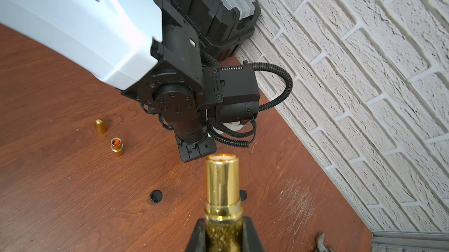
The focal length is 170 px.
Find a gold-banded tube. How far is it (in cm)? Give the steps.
Location: (223, 207)
Edges: (206, 221), (242, 220)
Size in pixels = √((242 − 206)² + (221 − 220)²) = 36 px
True size ≈ 1.6 cm
Depth = focal length × true size / size in pixels = 170 × 1.6 / 36 = 7.6 cm
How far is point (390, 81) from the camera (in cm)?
41.6
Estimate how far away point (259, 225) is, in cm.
43.1
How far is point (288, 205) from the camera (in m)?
0.49
